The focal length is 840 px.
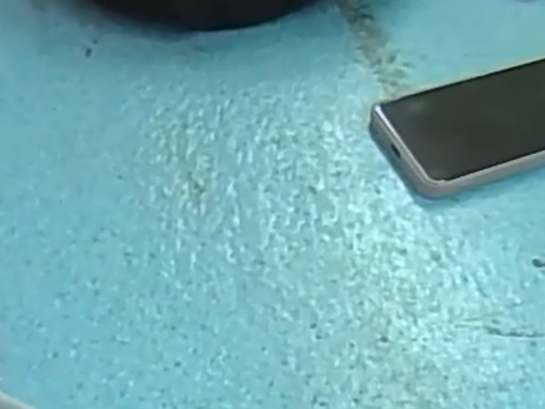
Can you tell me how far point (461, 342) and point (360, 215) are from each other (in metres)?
0.092

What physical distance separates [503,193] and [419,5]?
7.21 inches

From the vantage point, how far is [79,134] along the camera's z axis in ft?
1.593

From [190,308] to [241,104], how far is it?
147mm

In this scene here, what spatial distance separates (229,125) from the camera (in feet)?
1.615

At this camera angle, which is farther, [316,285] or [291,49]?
[291,49]

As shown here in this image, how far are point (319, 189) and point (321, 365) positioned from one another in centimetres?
11.1

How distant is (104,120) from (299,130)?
11.0 cm

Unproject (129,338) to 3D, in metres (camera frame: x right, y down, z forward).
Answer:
(-0.065, 0.061, 0.395)

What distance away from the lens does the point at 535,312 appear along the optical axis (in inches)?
15.63

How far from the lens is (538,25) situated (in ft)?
1.815

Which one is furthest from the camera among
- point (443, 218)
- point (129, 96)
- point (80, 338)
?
point (129, 96)

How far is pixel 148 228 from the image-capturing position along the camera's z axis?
0.438 m

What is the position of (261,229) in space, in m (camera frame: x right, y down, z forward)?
(-0.005, 0.013, 0.437)

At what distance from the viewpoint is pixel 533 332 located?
0.389 metres

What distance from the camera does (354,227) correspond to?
17.20 inches

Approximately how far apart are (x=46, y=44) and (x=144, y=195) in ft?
0.485

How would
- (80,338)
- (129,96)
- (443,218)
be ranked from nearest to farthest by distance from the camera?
(80,338), (443,218), (129,96)

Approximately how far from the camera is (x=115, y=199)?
17.88 inches

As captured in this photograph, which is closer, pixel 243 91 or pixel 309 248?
pixel 309 248

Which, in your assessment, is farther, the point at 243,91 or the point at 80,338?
the point at 243,91

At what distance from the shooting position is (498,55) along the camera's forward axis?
526 millimetres

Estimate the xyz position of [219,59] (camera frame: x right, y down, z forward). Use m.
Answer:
(-0.032, -0.091, 0.536)
